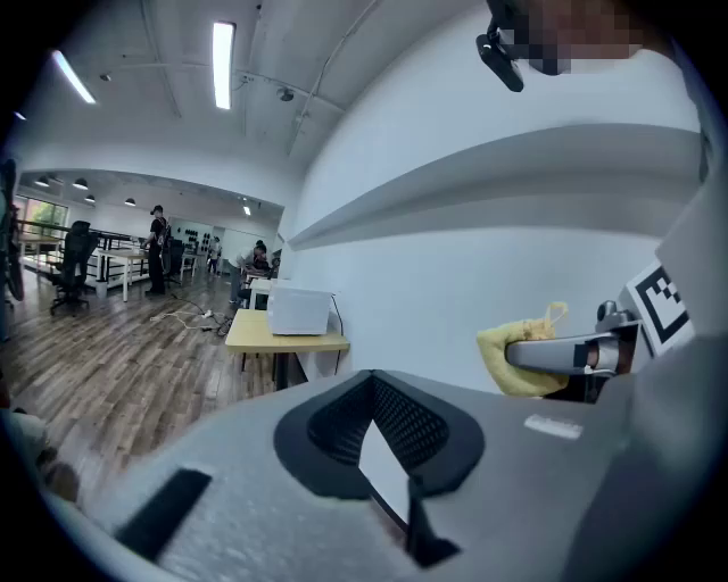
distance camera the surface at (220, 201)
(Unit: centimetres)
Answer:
From where the picture was taken, the surface at (220, 201) is about 435.7 centimetres away.
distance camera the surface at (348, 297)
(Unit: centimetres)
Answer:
From where the picture was taken, the surface at (348, 297) is about 104.1 centimetres away.
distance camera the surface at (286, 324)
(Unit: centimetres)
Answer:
From where the picture was taken, the surface at (286, 324) is about 81.6 centimetres away.
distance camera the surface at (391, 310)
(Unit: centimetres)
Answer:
From where the picture was taken, the surface at (391, 310) is about 73.7 centimetres away.
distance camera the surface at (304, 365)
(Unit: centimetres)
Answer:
From where the picture was taken, the surface at (304, 365) is about 156.7 centimetres away.
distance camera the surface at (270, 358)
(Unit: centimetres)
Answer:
From where the picture was taken, the surface at (270, 358) is about 178.6 centimetres away.
